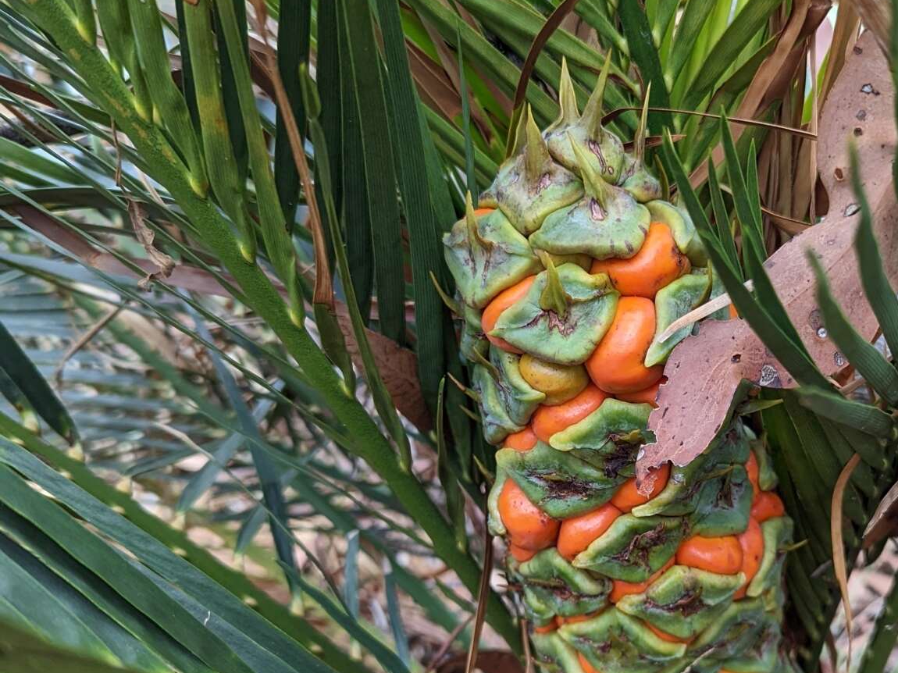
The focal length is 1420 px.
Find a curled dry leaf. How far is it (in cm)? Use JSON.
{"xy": [793, 272], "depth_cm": 40.1}
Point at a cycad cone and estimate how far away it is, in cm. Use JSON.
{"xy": [581, 503], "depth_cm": 42.8}
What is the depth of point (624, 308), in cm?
39.8
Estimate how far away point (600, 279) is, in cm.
39.3
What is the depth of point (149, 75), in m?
0.399
